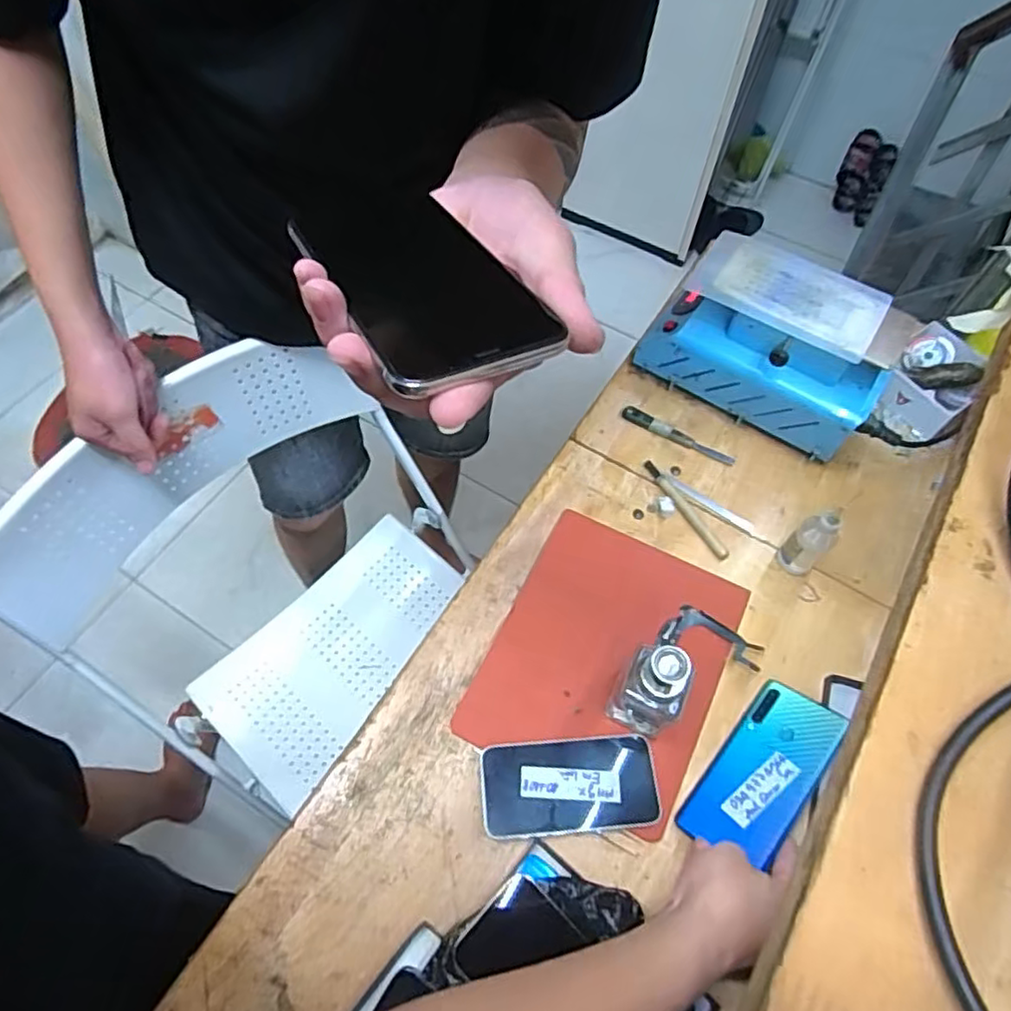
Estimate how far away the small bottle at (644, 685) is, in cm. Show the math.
Edge pixels: (679, 646), (633, 732)
True size ≈ 8.0 cm
Size in pixels = sqrt((679 - 633)^2 + (732 - 646)^2) = 98 px
Focal length ≈ 660 px
Distance from the camera = focal length * true size / size in pixels = 660 * 8.0 / 98 = 53.9 cm
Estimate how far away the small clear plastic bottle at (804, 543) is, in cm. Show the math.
Edge pixels: (837, 511), (785, 570)
True size ≈ 7.5 cm
Size in pixels = sqrt((837 - 785)^2 + (570 - 511)^2) = 79 px
Distance from the camera = focal length * true size / size in pixels = 660 * 7.5 / 79 = 62.7 cm
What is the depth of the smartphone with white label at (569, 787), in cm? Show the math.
Edge pixels: (480, 795), (655, 779)
True size ≈ 14.8 cm
Size in pixels = sqrt((655 - 480)^2 + (795 - 779)^2) = 176 px
Distance from the camera = focal length * true size / size in pixels = 660 * 14.8 / 176 = 55.5 cm
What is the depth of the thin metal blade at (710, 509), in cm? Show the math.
Edge pixels: (664, 479), (756, 534)
True size ≈ 11.5 cm
Size in pixels = sqrt((756 - 664)^2 + (534 - 479)^2) = 107 px
Distance from the camera = focal length * true size / size in pixels = 660 * 11.5 / 107 = 70.9 cm
